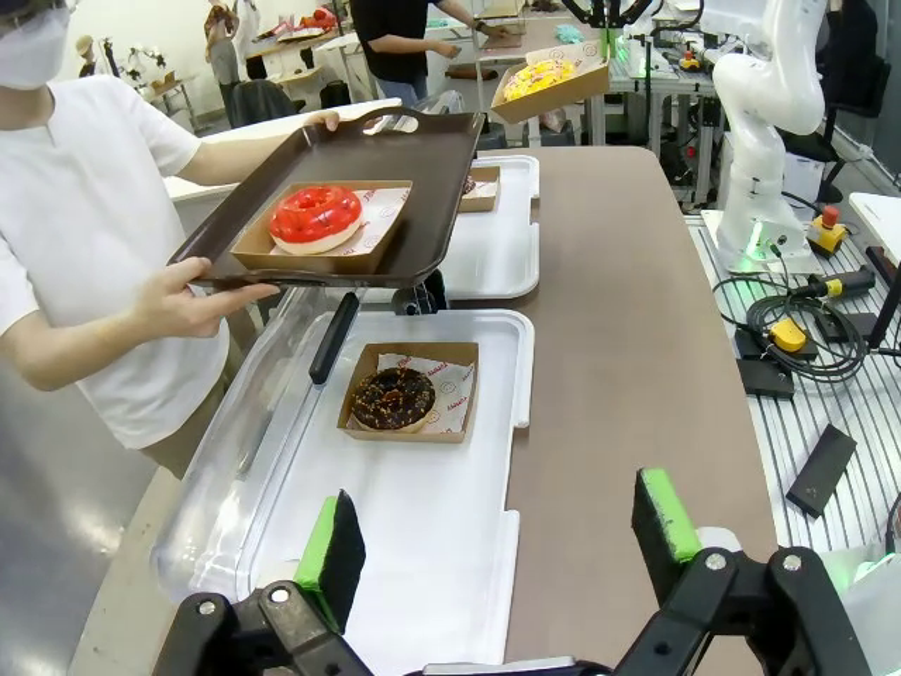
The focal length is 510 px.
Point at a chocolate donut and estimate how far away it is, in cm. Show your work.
Pixel: (392, 400)
Edge pixels: (352, 397), (434, 401)
Span in pixels = √((434 - 352)² + (401 - 397)²) = 82 px
True span ≈ 9.2 cm
Distance from the camera = focal length × true span / span in pixels = 510 × 9.2 / 82 = 57.2 cm
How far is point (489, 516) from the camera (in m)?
0.463
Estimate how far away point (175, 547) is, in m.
0.302
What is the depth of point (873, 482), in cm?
52.8
